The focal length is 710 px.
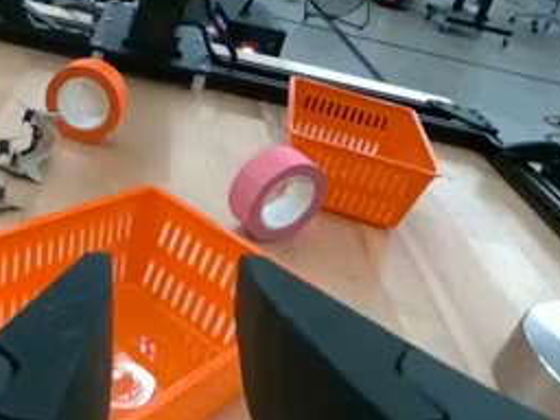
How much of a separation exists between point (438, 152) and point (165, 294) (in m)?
0.465

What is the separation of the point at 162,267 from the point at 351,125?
32.2cm

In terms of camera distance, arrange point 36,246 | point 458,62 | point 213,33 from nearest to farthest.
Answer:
point 36,246 < point 213,33 < point 458,62

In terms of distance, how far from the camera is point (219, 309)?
1.204ft

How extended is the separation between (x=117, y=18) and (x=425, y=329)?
0.475m

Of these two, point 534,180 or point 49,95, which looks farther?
point 534,180

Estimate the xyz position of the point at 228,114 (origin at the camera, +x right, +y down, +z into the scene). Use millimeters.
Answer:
(-51, -91, 683)

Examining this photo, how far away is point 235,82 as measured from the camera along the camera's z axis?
0.741 metres

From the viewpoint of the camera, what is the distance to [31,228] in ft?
0.995

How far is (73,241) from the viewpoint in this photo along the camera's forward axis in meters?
0.332

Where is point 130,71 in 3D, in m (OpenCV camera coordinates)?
(-0.152, -0.141, 0.702)

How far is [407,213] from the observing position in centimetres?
60.5

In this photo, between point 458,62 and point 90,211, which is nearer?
point 90,211

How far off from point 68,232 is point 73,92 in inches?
10.04

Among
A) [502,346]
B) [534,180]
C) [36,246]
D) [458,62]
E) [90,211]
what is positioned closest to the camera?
[36,246]

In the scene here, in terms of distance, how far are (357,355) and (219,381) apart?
0.774ft

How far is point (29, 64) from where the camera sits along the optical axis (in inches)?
25.23

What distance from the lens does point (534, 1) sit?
453.2 centimetres

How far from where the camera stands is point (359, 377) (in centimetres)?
7.1

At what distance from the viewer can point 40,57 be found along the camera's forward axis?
2.189 feet

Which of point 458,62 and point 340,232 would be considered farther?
point 458,62

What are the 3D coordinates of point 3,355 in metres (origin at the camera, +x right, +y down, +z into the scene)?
(-0.027, 0.015, 0.067)

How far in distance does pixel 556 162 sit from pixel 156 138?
41.3cm
